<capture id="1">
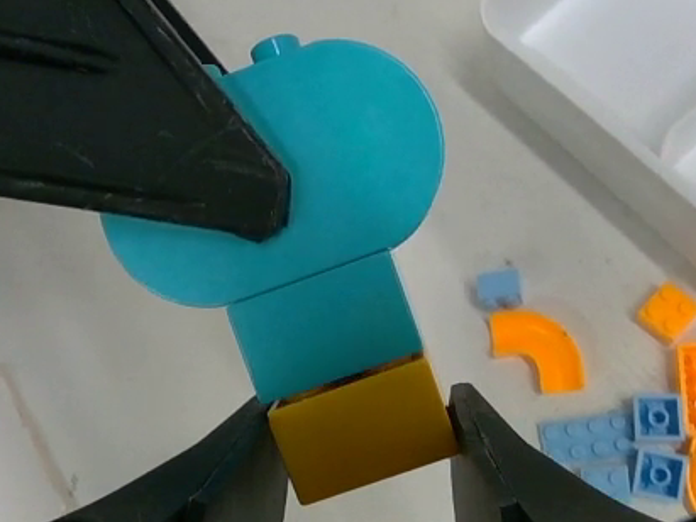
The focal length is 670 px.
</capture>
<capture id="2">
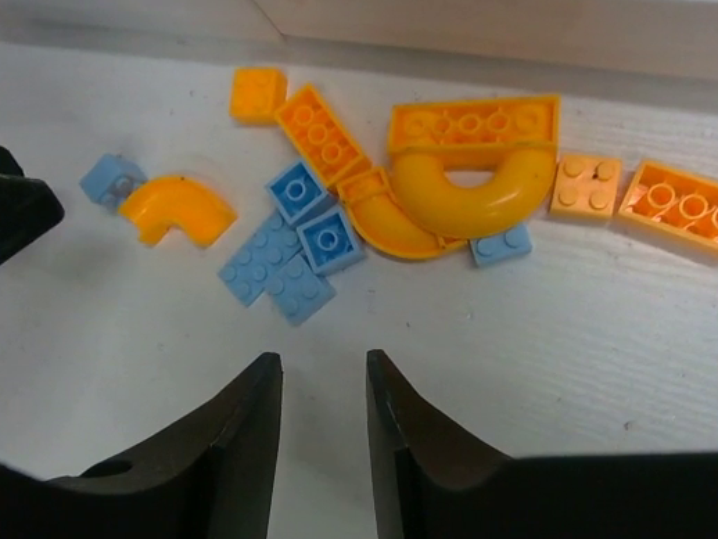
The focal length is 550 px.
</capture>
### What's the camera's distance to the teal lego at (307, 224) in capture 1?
Around 0.12 metres

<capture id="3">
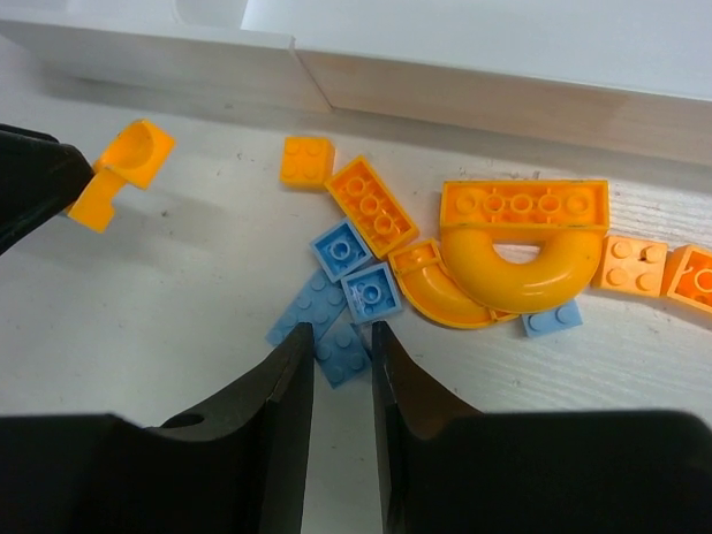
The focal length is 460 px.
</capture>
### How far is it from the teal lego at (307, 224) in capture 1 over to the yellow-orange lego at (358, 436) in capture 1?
Around 0.04 metres

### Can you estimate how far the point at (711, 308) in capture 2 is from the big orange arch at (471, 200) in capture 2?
Around 0.07 metres

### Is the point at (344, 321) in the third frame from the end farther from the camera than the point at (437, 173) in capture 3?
Nope

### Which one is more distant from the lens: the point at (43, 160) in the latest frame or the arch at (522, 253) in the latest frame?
The arch at (522, 253) in the latest frame

